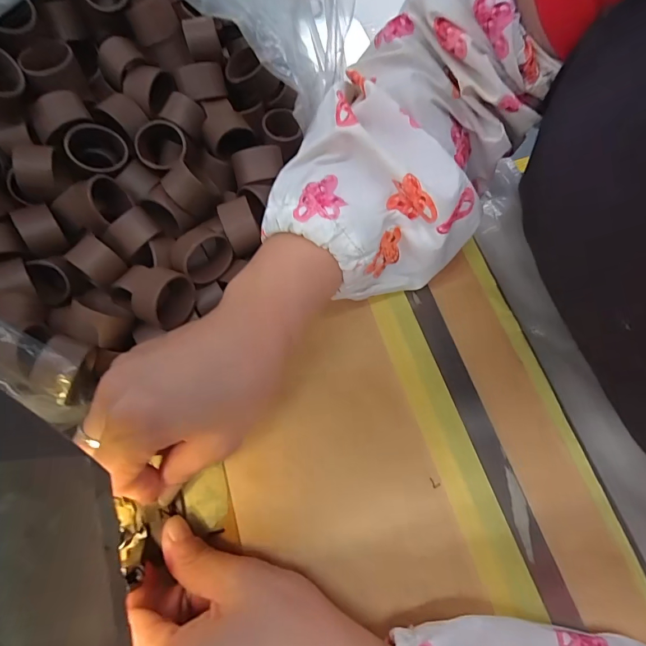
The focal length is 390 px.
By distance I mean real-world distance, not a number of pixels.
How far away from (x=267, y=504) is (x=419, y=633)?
0.298 feet

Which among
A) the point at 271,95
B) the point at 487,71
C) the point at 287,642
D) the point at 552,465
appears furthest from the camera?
the point at 271,95

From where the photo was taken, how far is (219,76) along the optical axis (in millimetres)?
232

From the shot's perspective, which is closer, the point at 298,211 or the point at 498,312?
the point at 298,211

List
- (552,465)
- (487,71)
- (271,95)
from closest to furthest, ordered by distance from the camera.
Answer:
(487,71)
(552,465)
(271,95)

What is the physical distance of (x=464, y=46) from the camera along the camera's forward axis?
185 millimetres

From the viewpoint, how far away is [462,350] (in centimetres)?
24.1

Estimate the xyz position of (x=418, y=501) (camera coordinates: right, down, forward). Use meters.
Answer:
(0.051, 0.096, 0.209)

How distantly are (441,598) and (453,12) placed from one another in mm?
288

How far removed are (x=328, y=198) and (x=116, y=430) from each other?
0.453ft

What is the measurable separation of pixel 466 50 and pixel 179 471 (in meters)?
0.25

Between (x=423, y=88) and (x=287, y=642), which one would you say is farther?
(x=423, y=88)

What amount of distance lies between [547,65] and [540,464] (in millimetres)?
205

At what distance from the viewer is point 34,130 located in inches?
8.25

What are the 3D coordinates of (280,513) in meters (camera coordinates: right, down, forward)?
(-0.023, 0.103, 0.209)

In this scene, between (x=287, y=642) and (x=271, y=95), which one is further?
(x=271, y=95)

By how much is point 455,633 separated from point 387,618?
0.04 m

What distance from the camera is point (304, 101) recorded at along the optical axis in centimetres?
23.3

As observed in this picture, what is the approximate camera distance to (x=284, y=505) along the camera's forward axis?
0.21 metres

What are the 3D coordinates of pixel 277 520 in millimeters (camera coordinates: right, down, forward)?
(-24, 106, 208)

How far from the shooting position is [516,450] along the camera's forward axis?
21.8 cm

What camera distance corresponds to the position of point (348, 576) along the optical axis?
0.20 m

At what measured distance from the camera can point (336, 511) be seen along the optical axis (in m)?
0.21
